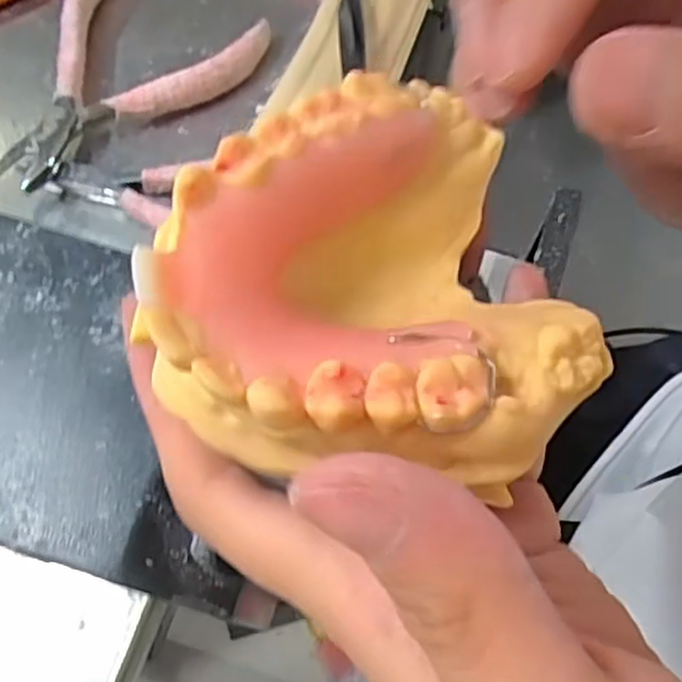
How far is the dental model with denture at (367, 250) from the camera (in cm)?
11.7
